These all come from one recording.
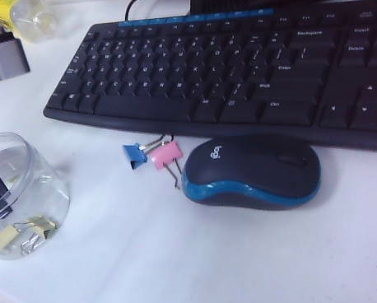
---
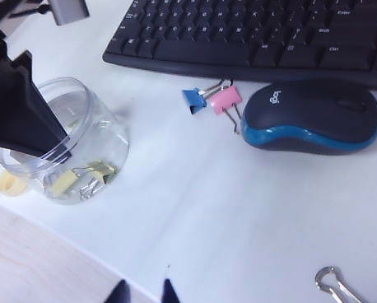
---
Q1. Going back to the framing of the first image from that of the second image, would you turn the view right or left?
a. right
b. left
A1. a

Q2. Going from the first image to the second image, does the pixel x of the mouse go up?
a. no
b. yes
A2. b

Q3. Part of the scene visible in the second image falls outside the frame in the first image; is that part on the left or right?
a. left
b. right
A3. a

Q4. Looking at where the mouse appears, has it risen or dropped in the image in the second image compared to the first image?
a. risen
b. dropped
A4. a

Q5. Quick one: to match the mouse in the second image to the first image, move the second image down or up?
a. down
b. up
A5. a

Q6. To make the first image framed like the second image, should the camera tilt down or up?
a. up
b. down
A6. b

